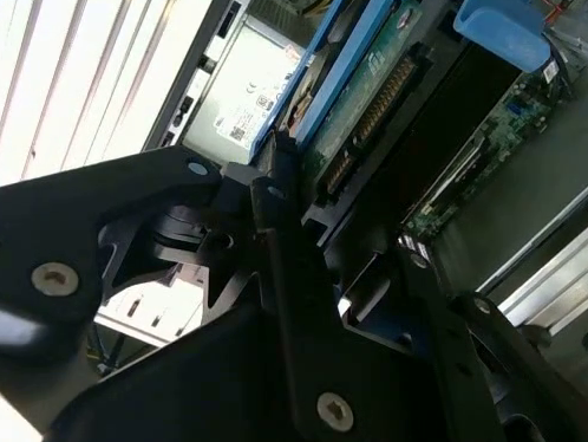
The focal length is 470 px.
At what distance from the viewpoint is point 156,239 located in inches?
4.14

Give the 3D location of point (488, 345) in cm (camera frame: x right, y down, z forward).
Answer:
(4.5, 2.9, 11.0)

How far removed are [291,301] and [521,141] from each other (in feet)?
1.74

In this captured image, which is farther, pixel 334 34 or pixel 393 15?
pixel 334 34

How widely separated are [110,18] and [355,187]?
458mm

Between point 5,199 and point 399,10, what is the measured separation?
0.11m

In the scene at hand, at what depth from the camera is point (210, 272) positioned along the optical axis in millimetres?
110

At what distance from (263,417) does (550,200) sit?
17.25 inches

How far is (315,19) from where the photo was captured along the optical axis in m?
0.47

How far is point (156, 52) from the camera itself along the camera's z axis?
50.0cm

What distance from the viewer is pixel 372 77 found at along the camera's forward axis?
0.423 ft

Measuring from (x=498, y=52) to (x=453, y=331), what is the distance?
62 mm

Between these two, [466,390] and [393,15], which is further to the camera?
[393,15]

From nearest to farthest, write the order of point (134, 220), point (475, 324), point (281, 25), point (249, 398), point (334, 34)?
point (249, 398) < point (134, 220) < point (475, 324) < point (334, 34) < point (281, 25)

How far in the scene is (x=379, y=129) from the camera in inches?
4.76

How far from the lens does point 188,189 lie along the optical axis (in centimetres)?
10.4

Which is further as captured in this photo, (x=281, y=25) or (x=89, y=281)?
(x=281, y=25)

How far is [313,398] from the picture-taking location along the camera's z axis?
65mm

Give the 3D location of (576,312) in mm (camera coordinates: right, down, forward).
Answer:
(424, 137, 700)

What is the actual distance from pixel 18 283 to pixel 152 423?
0.090 feet

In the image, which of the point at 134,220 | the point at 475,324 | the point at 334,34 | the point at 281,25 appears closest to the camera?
the point at 134,220

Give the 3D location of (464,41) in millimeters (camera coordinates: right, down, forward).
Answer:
(40, -42, 110)

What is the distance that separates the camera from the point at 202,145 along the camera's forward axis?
386 mm
